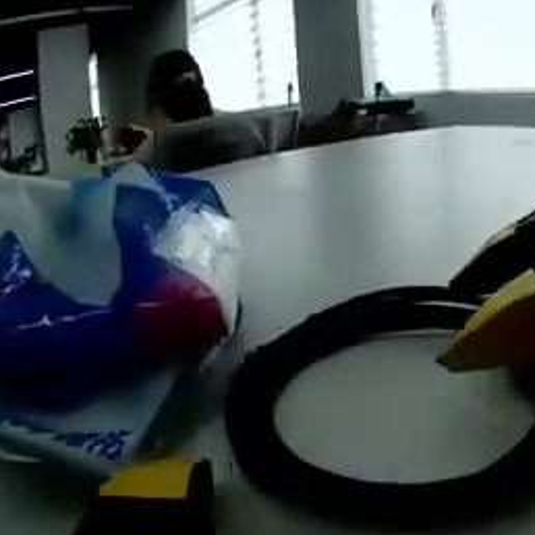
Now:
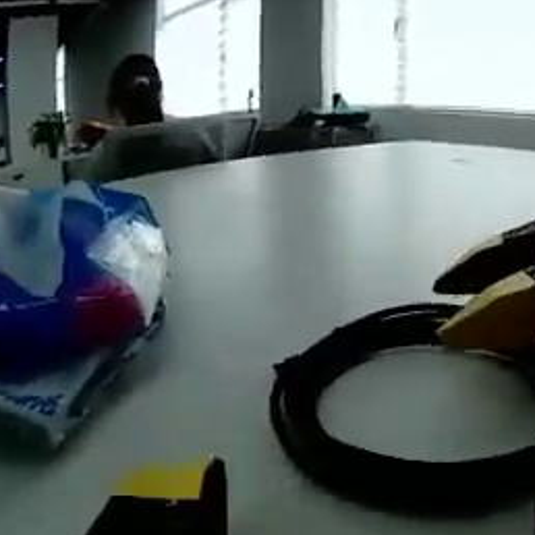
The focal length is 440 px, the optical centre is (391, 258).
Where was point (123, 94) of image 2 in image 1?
[163, 94]
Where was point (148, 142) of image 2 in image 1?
[194, 138]
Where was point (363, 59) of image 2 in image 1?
[402, 46]
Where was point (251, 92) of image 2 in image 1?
[290, 85]
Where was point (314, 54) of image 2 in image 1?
[351, 45]
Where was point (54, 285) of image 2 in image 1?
[111, 289]
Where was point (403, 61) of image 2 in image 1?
[442, 46]
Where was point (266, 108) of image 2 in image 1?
[306, 101]
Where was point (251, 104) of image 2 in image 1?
[291, 98]
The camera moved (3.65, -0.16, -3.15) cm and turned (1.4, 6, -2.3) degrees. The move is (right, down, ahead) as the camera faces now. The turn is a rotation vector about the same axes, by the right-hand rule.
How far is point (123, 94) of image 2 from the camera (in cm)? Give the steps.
In image 1: (163, 94)
Lens distortion: too large to triangulate
Depth by eye ≈ 123.2 cm
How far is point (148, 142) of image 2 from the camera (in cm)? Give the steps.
In image 1: (194, 138)
Lens distortion: too large to triangulate
Depth by eye ≈ 118.8 cm
